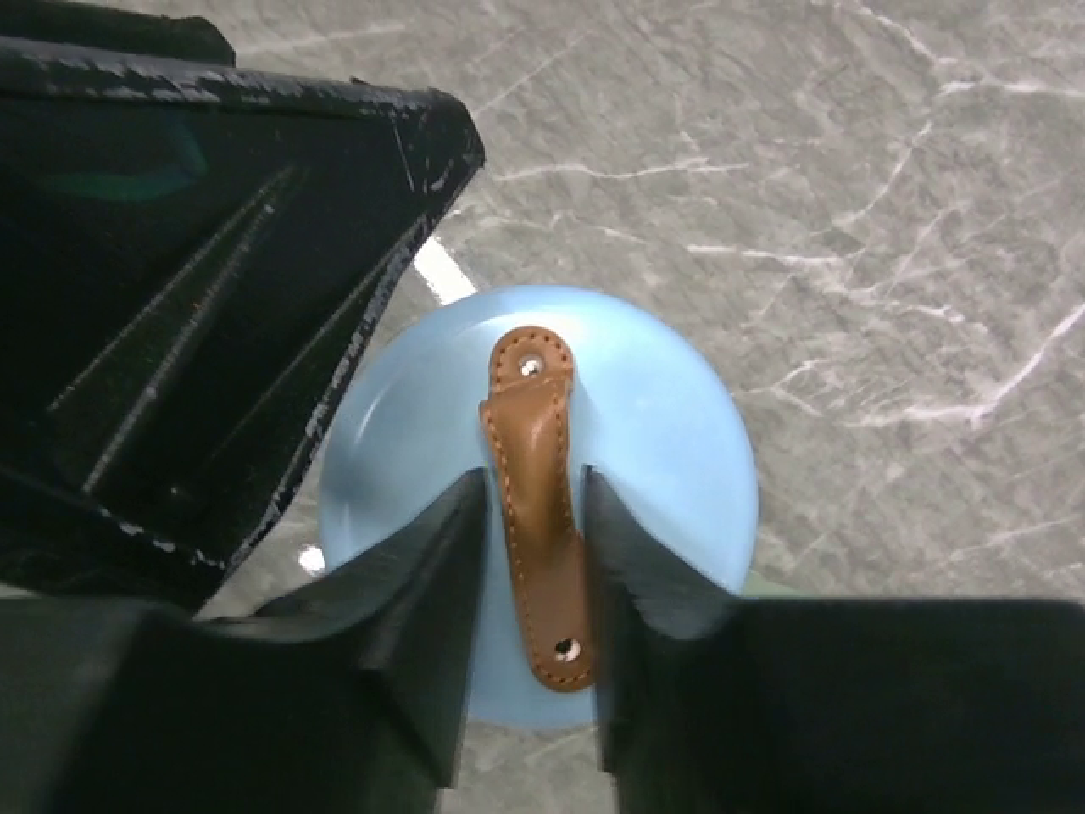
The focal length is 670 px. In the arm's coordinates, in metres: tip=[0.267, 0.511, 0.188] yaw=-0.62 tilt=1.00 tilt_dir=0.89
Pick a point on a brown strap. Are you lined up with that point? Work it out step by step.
Brown strap: at (526, 411)
Where the gripper would land if lowered straight down: (531, 485)
Offset right in the picture ~ -0.002 m
Offset up in the picture ~ 0.015 m
Picture right, in the arm's axes = (cos(yaw), sin(yaw)) = (cos(-0.62), sin(-0.62)) = (0.814, -0.581)
Picture up, in the arm's axes = (-sin(yaw), cos(yaw)) = (0.581, 0.814)
Move = offset right * picture right + offset up * picture up = -0.002 * (0.814, -0.581) + 0.015 * (0.581, 0.814) = (0.007, 0.013) m
Goal = tip + move = (0.267, 0.511) + (0.007, 0.013) = (0.274, 0.524) m
Distance to move = sqrt(0.007**2 + 0.013**2) = 0.015 m
Lined up (within 0.02 m)? 0.015 < 0.02, so yes
